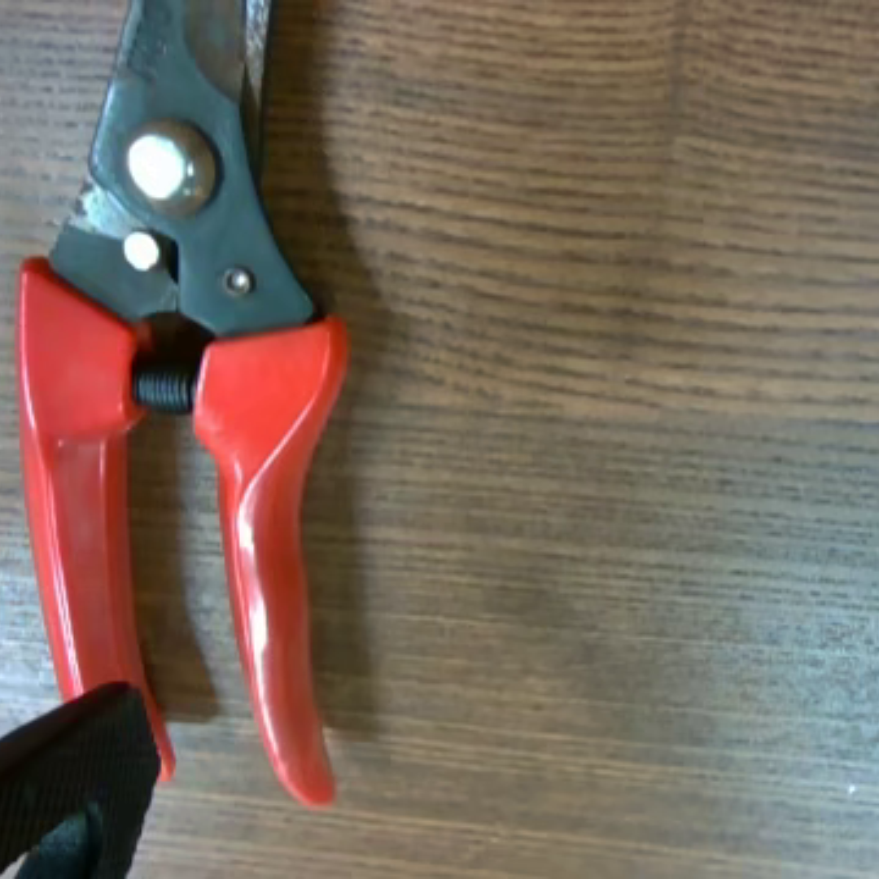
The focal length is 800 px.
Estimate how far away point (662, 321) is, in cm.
13.4
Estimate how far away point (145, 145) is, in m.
0.11
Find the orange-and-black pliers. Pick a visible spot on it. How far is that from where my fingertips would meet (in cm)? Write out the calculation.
Where the fingertips would meet: pixel (538, 727), depth ≈ 9.5 cm
Orange-and-black pliers: pixel (164, 247), depth ≈ 11.9 cm
Ahead = object depth − fingertip depth = 11.9 − 9.5 = 2.4 cm
Right of the fingertips ≈ -5.6 cm
Down from the fingertips ≈ -6.3 cm
Distance = √(ahead² + right² + down²) = √(2.4² + (-5.6)² + (-6.3)²) = 8.8 cm
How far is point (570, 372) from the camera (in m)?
0.14
